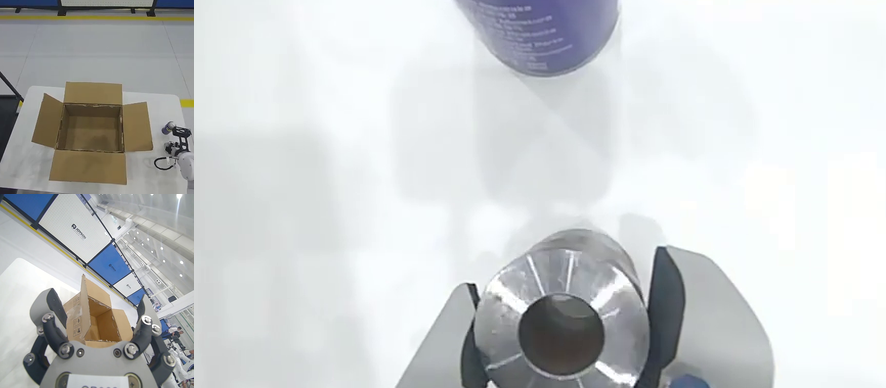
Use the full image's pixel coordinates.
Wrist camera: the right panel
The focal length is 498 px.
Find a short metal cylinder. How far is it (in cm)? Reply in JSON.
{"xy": [567, 338], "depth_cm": 10.3}
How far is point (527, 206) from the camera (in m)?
0.156
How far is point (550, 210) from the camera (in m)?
0.156
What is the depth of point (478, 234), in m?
0.159
